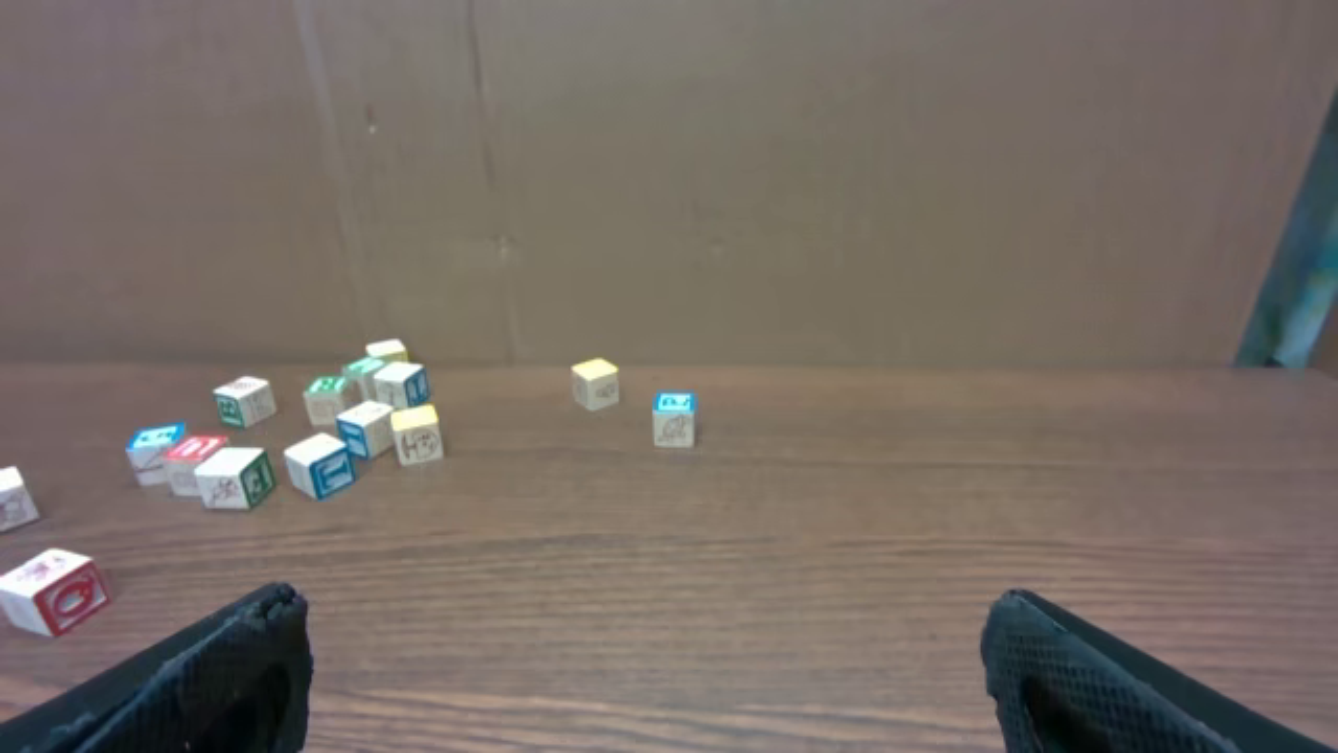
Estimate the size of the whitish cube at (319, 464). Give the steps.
Physical size: about 4.1 cm
Opposite edges: (308, 440), (334, 493)
Size in pixels = sqrt((334 - 308)^2 + (493 - 440)^2) = 59 px
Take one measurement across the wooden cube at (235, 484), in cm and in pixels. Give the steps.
Physical size: about 4.0 cm
Opposite edges: (235, 448), (235, 509)
Size in pixels = 509 - 448 = 61 px
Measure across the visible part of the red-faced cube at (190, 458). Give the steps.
Physical size: about 4.0 cm
Opposite edges: (173, 490), (203, 435)
Size in pixels = sqrt((203 - 173)^2 + (490 - 435)^2) = 63 px
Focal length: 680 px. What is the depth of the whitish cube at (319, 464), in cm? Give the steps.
Depth = focal length * physical size / size in pixels = 680 * 4.1 / 59 = 47.3 cm
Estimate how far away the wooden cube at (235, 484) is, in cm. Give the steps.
Depth = focal length * physical size / size in pixels = 680 * 4.0 / 61 = 44.6 cm
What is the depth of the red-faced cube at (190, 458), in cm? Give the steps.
Depth = focal length * physical size / size in pixels = 680 * 4.0 / 63 = 43.2 cm
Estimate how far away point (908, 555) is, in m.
0.381
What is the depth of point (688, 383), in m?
0.595
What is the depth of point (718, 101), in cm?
54.1
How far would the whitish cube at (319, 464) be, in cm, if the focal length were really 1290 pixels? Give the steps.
Depth = focal length * physical size / size in pixels = 1290 * 4.1 / 59 = 89.6 cm
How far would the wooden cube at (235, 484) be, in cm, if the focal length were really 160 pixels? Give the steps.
Depth = focal length * physical size / size in pixels = 160 * 4.0 / 61 = 10.5 cm
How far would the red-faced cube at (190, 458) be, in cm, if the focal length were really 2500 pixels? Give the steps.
Depth = focal length * physical size / size in pixels = 2500 * 4.0 / 63 = 158.7 cm
